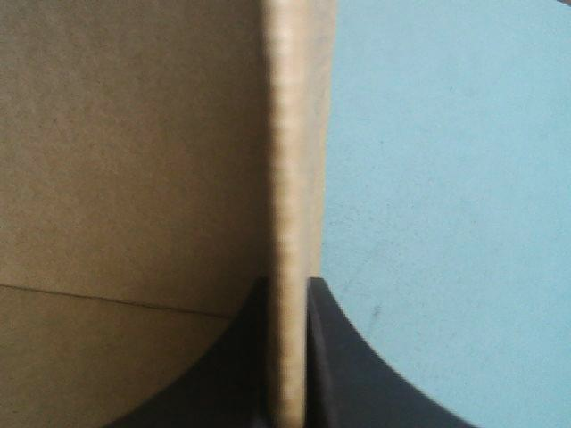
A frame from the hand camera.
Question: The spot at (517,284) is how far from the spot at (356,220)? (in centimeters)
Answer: About 15.2 centimeters

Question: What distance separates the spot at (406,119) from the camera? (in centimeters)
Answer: About 40.0 centimeters

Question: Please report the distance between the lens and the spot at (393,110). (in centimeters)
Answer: About 40.0 centimeters

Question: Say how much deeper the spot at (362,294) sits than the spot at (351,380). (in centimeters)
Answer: About 29.5 centimeters

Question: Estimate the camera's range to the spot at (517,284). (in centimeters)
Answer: About 38.6 centimeters

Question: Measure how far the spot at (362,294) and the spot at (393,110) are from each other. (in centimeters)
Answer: About 16.6 centimeters

